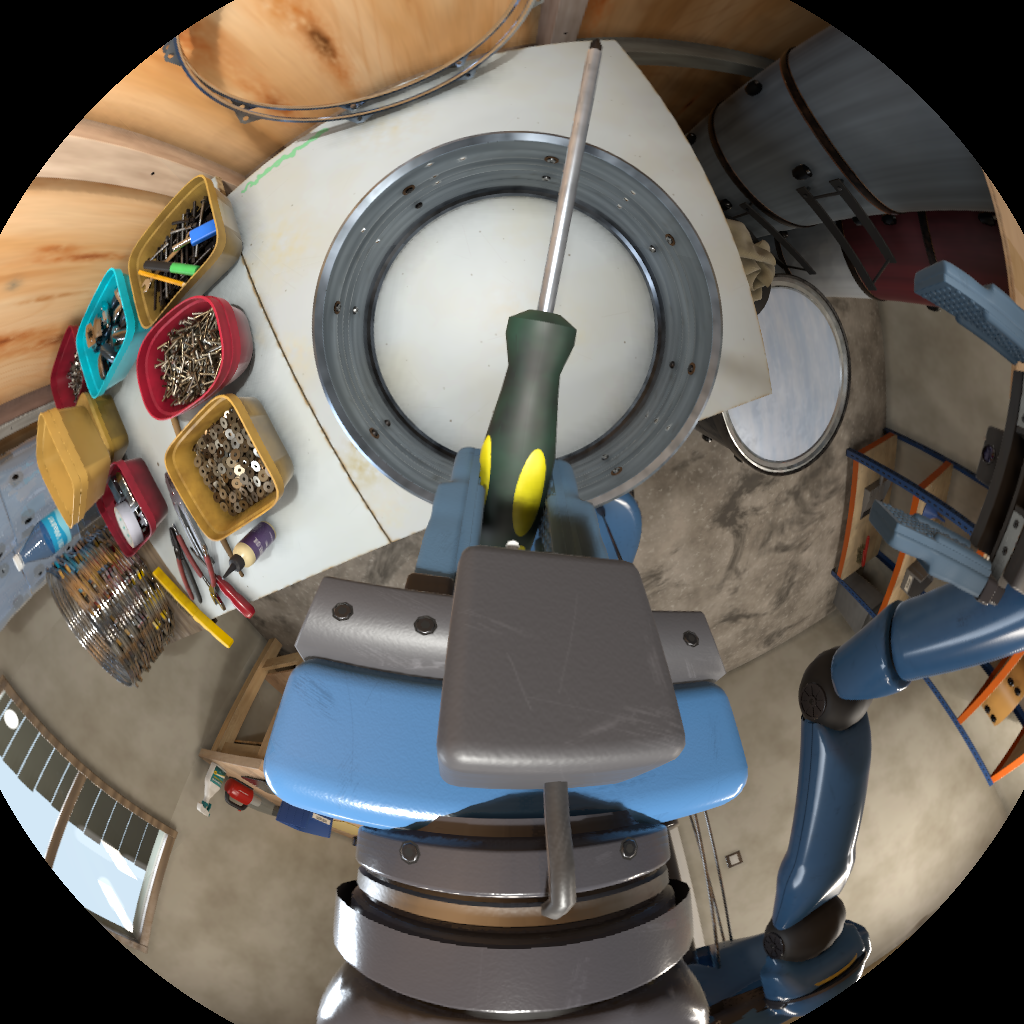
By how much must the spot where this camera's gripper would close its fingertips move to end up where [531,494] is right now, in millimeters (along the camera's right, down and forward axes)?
(8, 8, -24)

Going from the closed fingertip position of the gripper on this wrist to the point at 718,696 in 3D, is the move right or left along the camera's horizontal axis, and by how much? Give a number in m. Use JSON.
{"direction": "right", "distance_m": 0.045}

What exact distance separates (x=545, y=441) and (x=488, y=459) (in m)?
0.022

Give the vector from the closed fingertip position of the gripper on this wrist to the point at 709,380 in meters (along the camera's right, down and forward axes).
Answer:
(0.175, -0.102, 0.105)

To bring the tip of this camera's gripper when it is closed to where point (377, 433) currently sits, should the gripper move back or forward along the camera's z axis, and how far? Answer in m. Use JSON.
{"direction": "forward", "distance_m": 0.166}

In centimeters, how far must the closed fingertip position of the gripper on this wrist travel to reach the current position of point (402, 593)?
9.5

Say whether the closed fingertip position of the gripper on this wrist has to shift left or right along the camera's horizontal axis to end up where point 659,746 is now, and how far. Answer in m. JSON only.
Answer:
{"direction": "right", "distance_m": 0.018}

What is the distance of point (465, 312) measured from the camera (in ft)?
1.158

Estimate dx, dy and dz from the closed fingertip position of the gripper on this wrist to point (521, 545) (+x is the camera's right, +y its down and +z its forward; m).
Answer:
(0.004, 0.029, -0.010)

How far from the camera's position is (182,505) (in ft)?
1.419

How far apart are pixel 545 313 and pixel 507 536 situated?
8.7cm

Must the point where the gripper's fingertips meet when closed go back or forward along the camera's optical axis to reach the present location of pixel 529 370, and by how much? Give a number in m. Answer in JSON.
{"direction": "back", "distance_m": 0.043}

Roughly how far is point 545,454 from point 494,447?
19 mm

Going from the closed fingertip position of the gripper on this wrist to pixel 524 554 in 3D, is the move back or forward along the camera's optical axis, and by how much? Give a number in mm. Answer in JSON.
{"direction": "back", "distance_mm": 101}

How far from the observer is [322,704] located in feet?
0.158

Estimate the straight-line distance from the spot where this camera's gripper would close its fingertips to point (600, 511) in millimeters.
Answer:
875

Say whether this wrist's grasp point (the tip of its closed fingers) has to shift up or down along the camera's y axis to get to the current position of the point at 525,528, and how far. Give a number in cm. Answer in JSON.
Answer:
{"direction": "down", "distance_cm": 2.1}

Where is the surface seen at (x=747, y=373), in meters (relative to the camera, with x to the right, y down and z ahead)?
(0.326, -0.192, 0.384)

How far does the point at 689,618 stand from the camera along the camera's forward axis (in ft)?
0.255

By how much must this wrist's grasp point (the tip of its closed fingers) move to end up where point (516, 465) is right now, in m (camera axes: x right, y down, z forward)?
(0.002, -0.002, -0.031)
